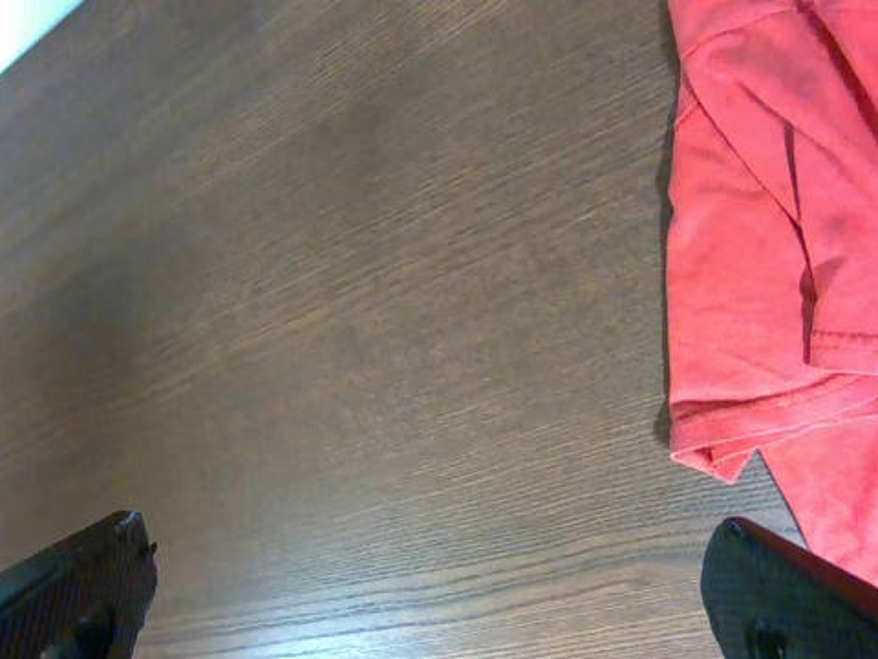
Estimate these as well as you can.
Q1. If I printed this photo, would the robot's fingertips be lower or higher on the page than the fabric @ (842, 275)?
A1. Lower

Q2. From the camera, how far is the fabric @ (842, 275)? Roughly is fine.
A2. Approx. 228 mm

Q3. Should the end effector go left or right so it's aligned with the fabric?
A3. Right

